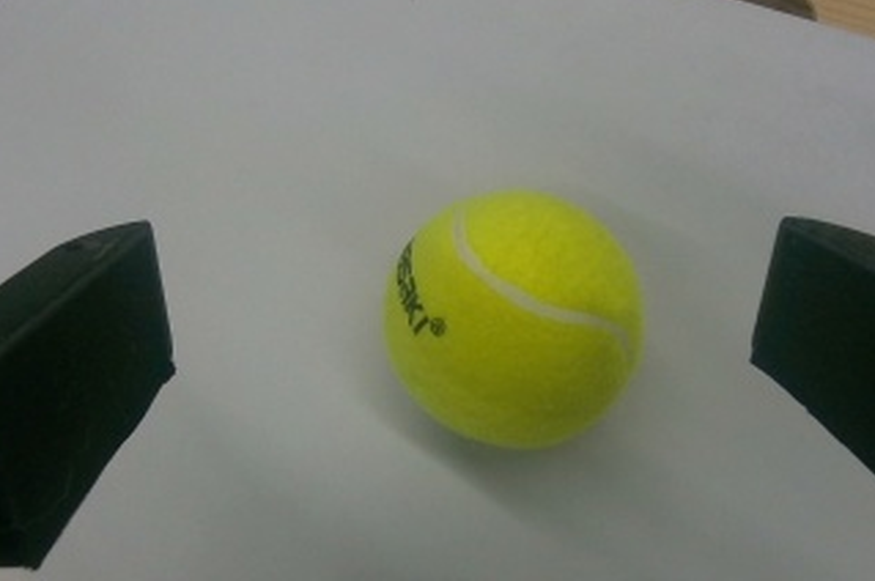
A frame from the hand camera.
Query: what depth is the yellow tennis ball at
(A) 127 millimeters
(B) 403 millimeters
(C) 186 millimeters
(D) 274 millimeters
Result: (A)
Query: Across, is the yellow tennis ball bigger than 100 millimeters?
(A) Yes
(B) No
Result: (B)
